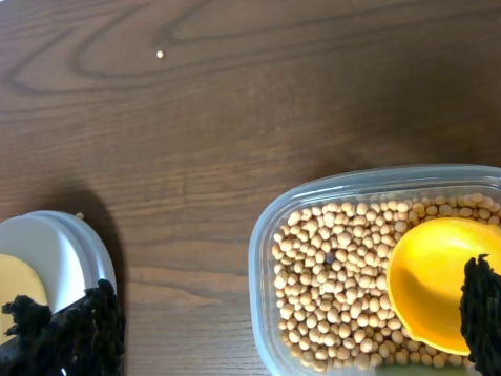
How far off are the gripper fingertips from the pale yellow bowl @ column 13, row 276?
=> Approximately 25 cm.
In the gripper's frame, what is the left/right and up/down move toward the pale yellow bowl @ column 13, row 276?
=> Left by 20 cm; down by 9 cm.
